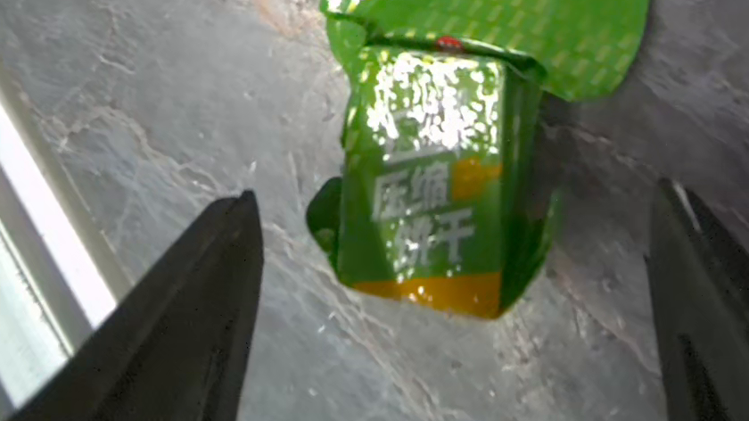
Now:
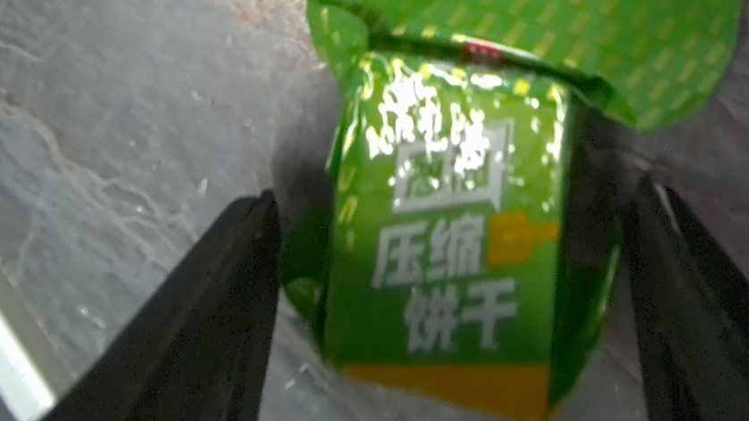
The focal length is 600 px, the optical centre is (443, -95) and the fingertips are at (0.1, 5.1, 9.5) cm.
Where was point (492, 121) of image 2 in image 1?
[452, 91]
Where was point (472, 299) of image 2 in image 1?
[441, 225]
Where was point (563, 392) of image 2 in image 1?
[515, 296]
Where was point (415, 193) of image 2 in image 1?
[400, 149]
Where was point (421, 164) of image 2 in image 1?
[403, 127]
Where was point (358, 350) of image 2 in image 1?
[360, 270]
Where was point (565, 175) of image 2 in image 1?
[505, 129]
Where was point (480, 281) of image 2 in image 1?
[446, 211]
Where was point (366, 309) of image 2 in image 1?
[366, 238]
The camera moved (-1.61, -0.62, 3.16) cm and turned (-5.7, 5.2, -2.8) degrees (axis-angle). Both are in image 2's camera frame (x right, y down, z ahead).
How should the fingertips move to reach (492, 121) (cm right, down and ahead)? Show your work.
Match in image 1: (452, 91)
Lens distortion: small
Corrected for the turn = (452, 91) rotated by (5.7, -5.2, 2.8) degrees = (390, 27)
Shift in x = 390 - 492 = -102 px
Pixels from centre = 390 - 443 = -53 px
Depth = (focal length * move right - pixels from centre * move ahead) / shift = (600 * (-1.61) - (-53) * 3.16) / (-102) = (-966 - (-167.48)) / (-102) = -798.52 / (-102) = 7.8 cm
Right of the camera ~ 0.6 cm
Down from the camera ~ 2.6 cm
Offset = (right, down, depth) - fingertips = (0.6, 2.6, 7.8) - (0.1, 5.1, 9.5) = (0.5, -2.5, -1.7) cm
Is that point where the fingertips would close? no
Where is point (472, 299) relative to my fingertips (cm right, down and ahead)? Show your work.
Match in image 1: (441, 225)
Lens distortion: small
Corrected for the turn = (441, 225) rotated by (5.7, -5.2, 2.8) degrees = (374, 152)
Shift in y = 152 - 299 = -147 px
Pixels from centre = 152 - (-95) = 247 px
Depth = (focal length * move down - pixels from centre * move ahead) / shift = (600 * (-0.62) - 247 * 3.16) / (-147) = (-372 - 780.52) / (-147) = -1152.52 / (-147) = 7.8 cm
Right of the camera ~ 0.4 cm
Down from the camera ~ 4.8 cm
Offset = (right, down, depth) - fingertips = (0.4, 4.8, 7.8) - (0.1, 5.1, 9.5) = (0.3, -0.3, -1.7) cm
Is that point where the fingertips would close? yes
